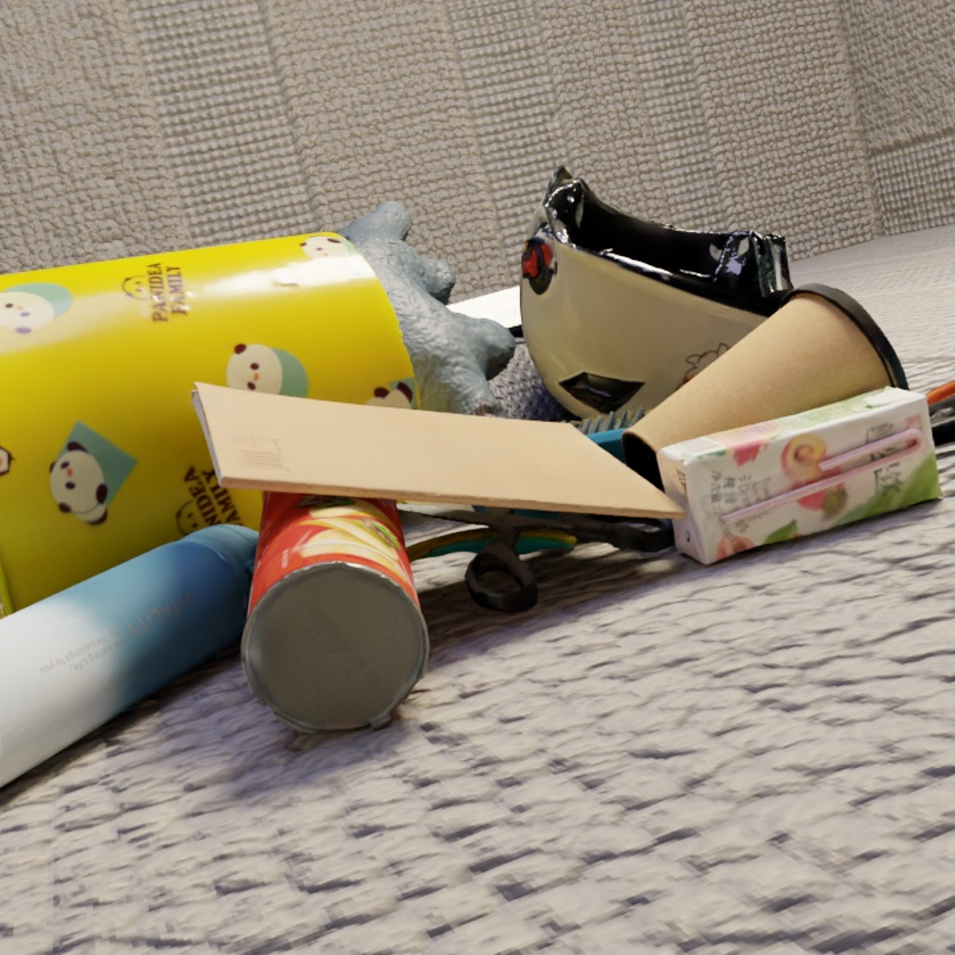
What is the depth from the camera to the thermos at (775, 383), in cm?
63.0
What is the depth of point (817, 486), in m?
0.548
